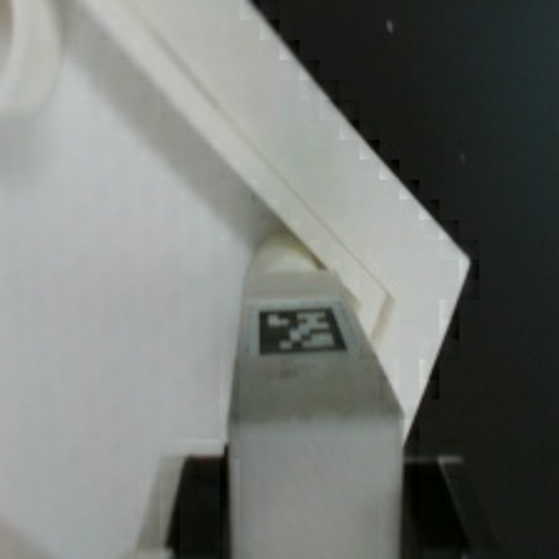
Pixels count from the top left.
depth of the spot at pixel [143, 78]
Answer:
About 14.6 cm.
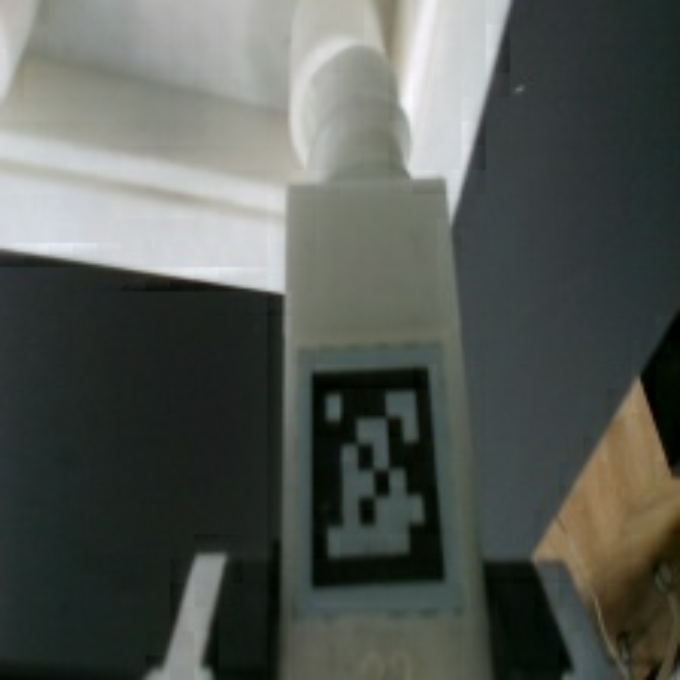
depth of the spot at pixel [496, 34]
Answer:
About 14.5 cm.
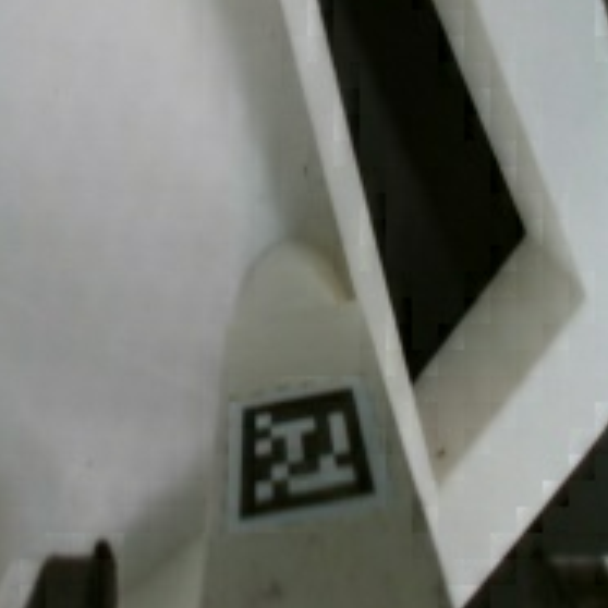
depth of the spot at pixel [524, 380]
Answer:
About 12.2 cm.
